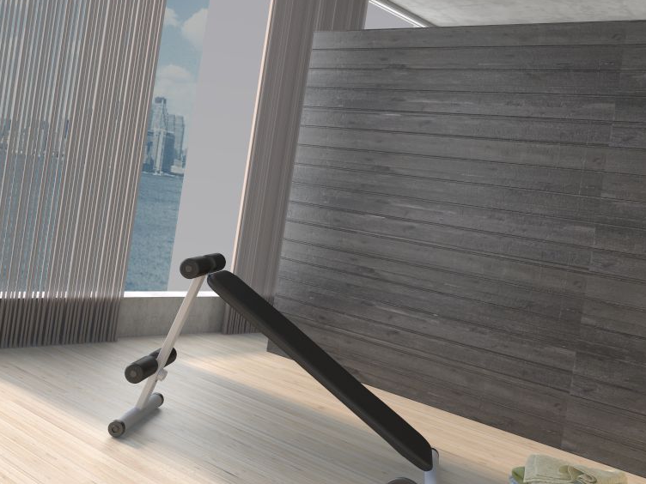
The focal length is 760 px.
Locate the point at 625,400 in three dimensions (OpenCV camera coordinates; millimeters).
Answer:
(1425, 745, 3705)

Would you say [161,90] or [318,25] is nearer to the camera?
[318,25]

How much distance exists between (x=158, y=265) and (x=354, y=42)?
30.3 m

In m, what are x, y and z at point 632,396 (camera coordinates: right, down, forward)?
(1.45, 0.73, 3.69)

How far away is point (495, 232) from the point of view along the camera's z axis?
13.6 feet

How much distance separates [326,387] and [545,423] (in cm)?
151

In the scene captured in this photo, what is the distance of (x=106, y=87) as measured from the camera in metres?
4.31

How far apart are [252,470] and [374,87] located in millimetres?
2582

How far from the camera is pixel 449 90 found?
4341 millimetres

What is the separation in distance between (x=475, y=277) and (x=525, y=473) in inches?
56.0

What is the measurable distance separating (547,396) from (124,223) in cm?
258

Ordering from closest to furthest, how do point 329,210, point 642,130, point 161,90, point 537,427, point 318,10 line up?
point 642,130
point 537,427
point 329,210
point 318,10
point 161,90

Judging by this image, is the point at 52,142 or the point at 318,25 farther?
the point at 318,25

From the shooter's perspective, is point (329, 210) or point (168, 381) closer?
point (168, 381)

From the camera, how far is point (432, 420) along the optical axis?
4032mm

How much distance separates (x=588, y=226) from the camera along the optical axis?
3.84m

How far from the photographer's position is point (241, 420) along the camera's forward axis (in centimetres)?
351

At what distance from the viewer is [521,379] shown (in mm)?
4020

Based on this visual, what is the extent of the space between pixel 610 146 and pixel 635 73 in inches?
14.4

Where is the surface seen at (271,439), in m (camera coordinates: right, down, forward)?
(-0.22, 0.85, 3.30)

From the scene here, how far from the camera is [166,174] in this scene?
3365cm

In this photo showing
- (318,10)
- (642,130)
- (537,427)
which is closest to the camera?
(642,130)

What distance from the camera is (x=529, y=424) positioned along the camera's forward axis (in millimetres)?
3984
